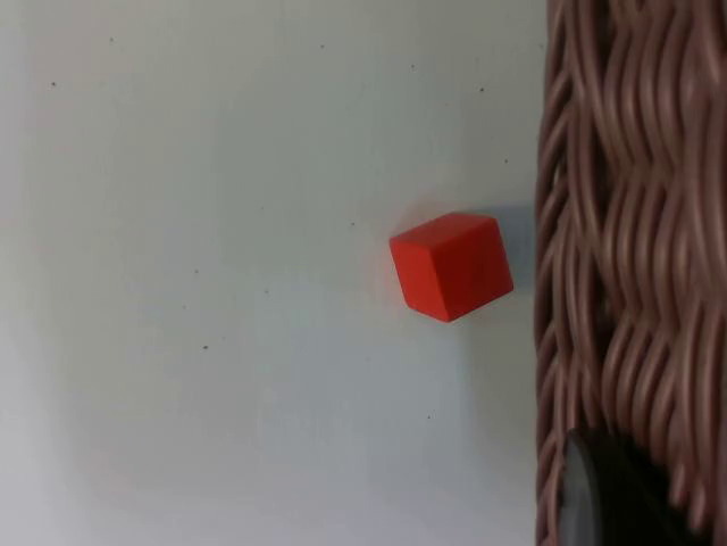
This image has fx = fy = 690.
Q1. the small red cube how wide
No need to be exact.
A1. 39 mm or so.

Q2. Depth estimate for the small red cube, please. No need to be exact.
A2. Roughly 236 mm.

